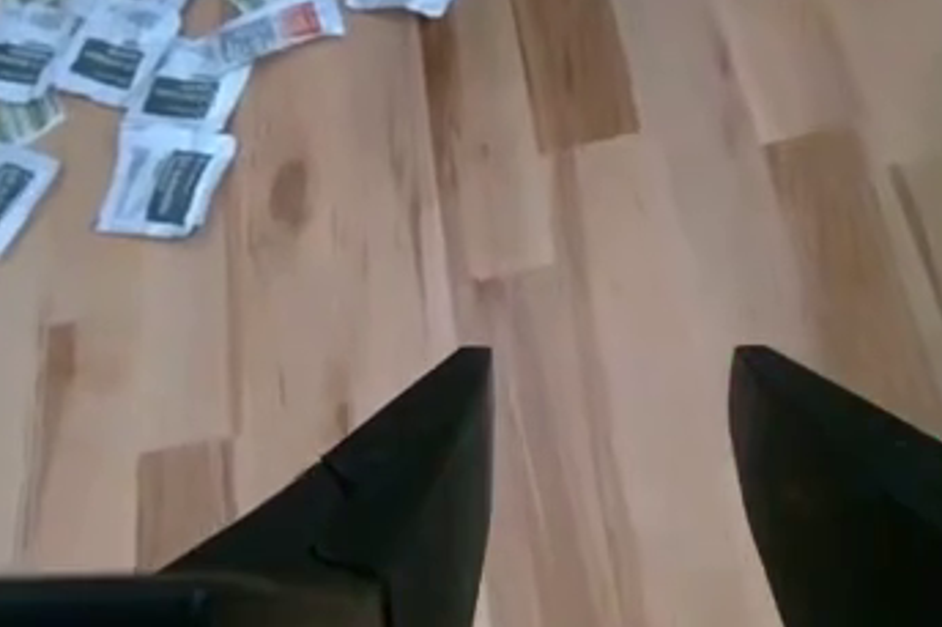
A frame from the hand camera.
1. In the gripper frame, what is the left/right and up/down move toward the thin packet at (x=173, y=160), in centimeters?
left: 17.5 centimeters and down: 5.7 centimeters
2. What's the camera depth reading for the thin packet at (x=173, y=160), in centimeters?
39.6 centimeters
